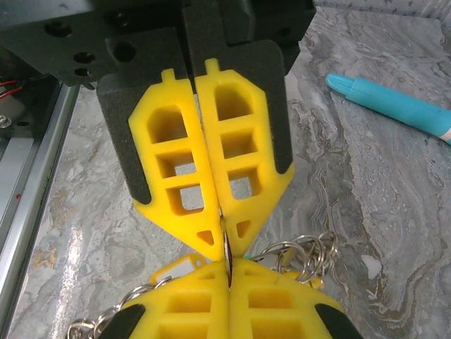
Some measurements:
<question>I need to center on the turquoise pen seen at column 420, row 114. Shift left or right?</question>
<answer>right</answer>
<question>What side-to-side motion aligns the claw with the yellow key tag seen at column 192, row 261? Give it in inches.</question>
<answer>left by 1.1</answer>
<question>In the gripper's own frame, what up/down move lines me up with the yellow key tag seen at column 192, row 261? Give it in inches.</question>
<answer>down by 3.7</answer>
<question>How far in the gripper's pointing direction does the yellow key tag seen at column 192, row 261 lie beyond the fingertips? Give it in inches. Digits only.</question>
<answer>4.1</answer>
